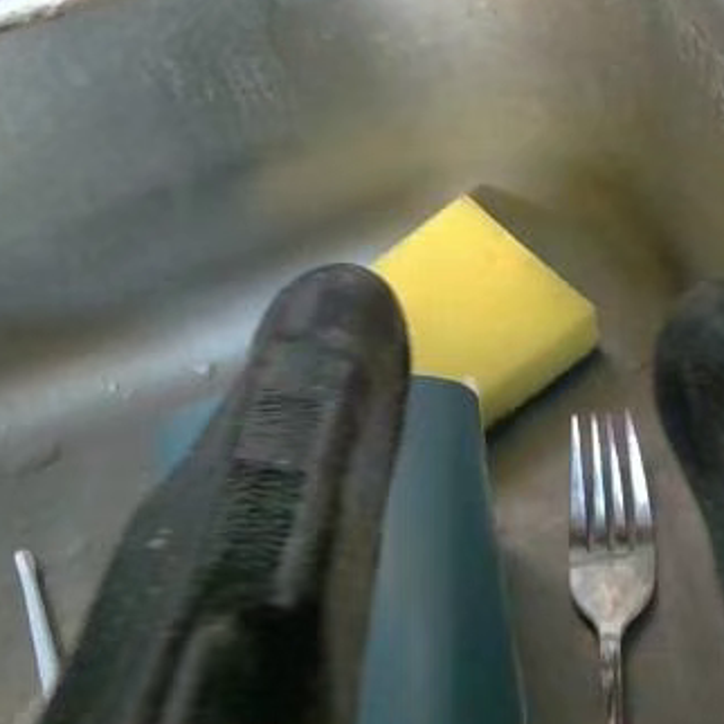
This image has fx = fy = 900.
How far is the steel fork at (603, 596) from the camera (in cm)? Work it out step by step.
Physical span ≈ 2.1 cm
Endpoints: (572, 596), (653, 596)
Span in pixels = 653 - 572 = 81 px
Distance = focal length · physical span / span in pixels = 900 · 2.1 / 81 = 23.3 cm
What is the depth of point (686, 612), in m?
0.223
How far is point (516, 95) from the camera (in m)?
0.274
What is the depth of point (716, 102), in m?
0.186
